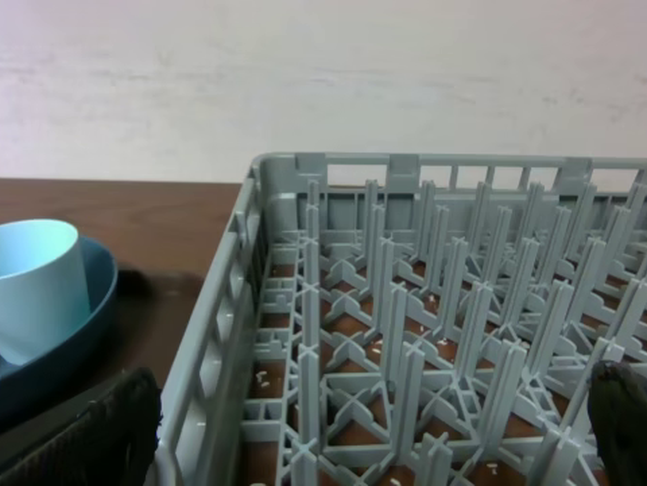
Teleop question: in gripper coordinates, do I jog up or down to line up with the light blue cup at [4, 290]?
down
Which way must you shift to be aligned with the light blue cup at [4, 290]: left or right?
left
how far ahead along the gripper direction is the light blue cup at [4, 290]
6.0 in
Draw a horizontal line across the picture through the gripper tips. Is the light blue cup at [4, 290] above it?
yes
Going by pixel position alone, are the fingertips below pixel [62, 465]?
no
